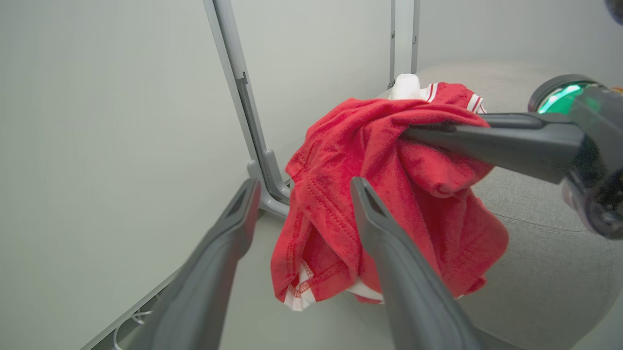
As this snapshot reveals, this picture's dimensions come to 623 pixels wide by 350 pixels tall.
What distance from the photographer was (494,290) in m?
0.324

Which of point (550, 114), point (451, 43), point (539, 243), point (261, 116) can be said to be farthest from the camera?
point (451, 43)

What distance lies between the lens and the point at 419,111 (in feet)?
0.424

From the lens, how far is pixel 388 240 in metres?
0.072

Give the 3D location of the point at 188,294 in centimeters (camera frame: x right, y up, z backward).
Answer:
(-3.0, -3.1, -5.8)

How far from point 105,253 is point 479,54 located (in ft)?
5.227

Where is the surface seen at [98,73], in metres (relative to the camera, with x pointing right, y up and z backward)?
(-0.403, 0.181, -0.431)

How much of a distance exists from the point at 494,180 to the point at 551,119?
26.6 centimetres

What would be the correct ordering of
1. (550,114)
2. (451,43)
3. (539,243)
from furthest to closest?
(451,43) > (539,243) > (550,114)

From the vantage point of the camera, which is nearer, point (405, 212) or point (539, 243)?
point (405, 212)

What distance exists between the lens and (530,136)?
10.6cm

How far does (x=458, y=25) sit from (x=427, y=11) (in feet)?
0.561

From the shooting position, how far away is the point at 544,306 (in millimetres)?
289

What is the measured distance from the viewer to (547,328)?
300mm

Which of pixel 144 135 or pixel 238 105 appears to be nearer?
pixel 144 135

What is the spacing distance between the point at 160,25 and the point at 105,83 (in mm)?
169

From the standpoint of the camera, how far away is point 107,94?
0.449 m

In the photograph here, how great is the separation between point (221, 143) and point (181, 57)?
0.763ft

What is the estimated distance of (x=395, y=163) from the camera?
134 millimetres

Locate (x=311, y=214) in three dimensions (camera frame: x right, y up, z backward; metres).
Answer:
(0.000, -0.028, -0.144)

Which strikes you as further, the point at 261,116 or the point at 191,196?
the point at 261,116

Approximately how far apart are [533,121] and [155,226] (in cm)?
69.5

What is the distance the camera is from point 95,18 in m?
0.409
